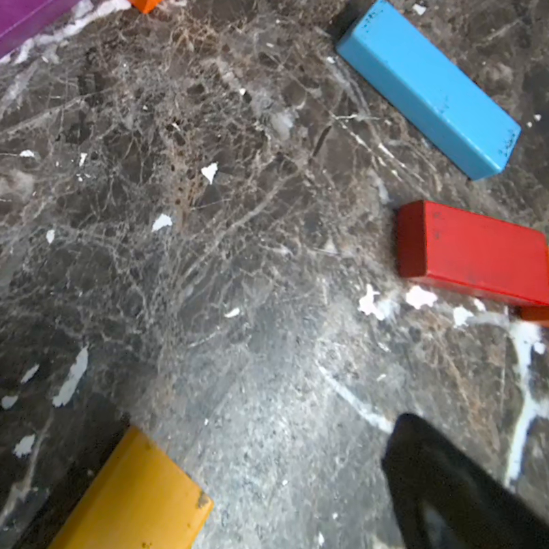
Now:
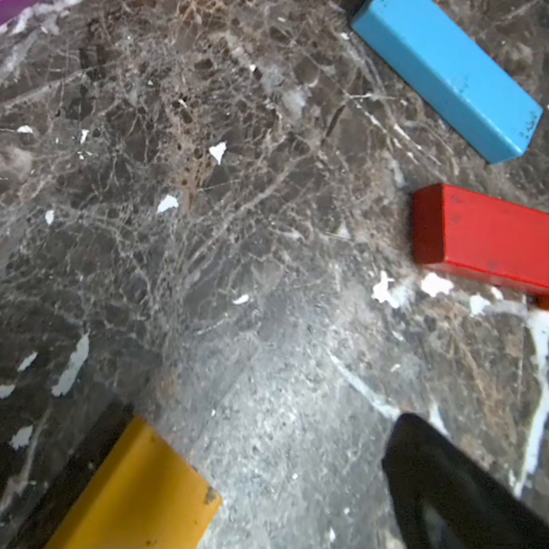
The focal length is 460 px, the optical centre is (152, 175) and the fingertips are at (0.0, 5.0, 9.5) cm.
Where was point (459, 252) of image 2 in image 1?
[440, 265]
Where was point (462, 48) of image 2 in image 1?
[441, 69]
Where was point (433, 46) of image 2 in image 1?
[412, 68]
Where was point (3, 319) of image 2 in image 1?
[7, 333]
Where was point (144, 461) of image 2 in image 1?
[138, 466]
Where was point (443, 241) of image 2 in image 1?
[425, 255]
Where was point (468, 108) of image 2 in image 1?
[448, 127]
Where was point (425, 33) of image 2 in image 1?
[405, 56]
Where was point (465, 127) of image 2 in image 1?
[446, 145]
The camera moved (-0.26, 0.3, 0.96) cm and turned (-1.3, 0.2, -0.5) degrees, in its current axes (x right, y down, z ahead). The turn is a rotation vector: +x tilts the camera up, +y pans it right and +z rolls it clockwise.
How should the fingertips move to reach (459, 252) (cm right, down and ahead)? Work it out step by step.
In image 1: (440, 265)
Lens distortion: small
Corrected for the turn = (440, 265) rotated by (1.3, -0.2, 0.5) degrees = (436, 257)
Disparity in x = 436 - 459 = -23 px
Pixels from centre = 436 - 152 = 284 px
Depth = (focal length * move right - pixels from centre * move ahead) / disparity = (460 * (-0.26) - 284 * 0.96) / (-23) = (-119.6 - 272.64) / (-23) = -392.24 / (-23) = 17.1 cm
Right of the camera ~ 11.5 cm
Down from the camera ~ 2.7 cm
Offset = (right, down, depth) - fingertips = (11.5, 2.7, 17.1) - (0.0, 5.0, 9.5) = (11.5, -2.3, 7.6) cm
Between the fingers? no
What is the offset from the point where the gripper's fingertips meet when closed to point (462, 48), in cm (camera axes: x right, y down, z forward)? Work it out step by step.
In image 1: (441, 69)
Lens distortion: small
Corrected for the turn = (441, 69) rotated by (1.3, -0.2, 0.5) degrees = (441, 61)
Disparity in x = 441 - 462 = -21 px
Pixels from centre = 441 - 152 = 289 px
Depth = (focal length * move right - pixels from centre * move ahead) / disparity = (460 * (-0.26) - 289 * 0.96) / (-21) = (-119.6 - 277.44) / (-21) = -397.04 / (-21) = 18.9 cm
Right of the camera ~ 12.8 cm
Down from the camera ~ -4.9 cm
Offset = (right, down, depth) - fingertips = (12.8, -4.9, 18.9) - (0.0, 5.0, 9.5) = (12.8, -9.9, 9.4) cm
Between the fingers? no
